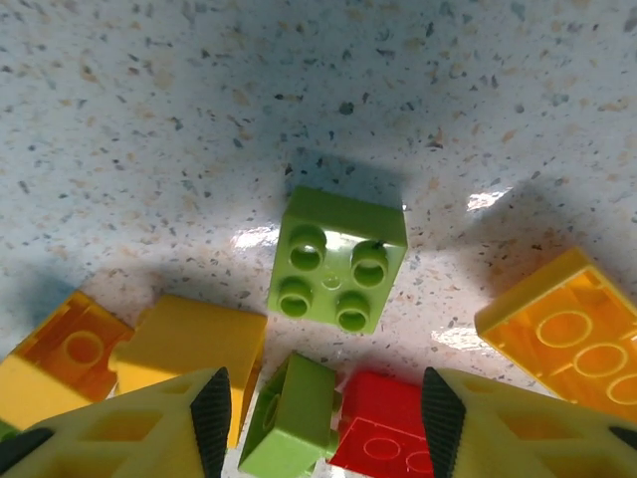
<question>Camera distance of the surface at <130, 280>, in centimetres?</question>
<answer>14 cm</answer>
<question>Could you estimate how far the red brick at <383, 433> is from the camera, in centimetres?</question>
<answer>13 cm</answer>
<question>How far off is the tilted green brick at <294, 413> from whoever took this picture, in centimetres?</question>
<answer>12 cm</answer>
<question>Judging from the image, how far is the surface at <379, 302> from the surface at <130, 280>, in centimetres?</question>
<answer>9 cm</answer>
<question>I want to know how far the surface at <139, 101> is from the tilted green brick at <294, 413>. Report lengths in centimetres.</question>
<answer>10 cm</answer>
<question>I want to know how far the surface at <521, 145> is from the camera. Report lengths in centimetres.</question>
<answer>10 cm</answer>
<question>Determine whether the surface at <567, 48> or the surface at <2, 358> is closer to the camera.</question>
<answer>the surface at <567, 48></answer>
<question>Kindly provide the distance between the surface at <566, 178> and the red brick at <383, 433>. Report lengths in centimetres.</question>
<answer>10 cm</answer>
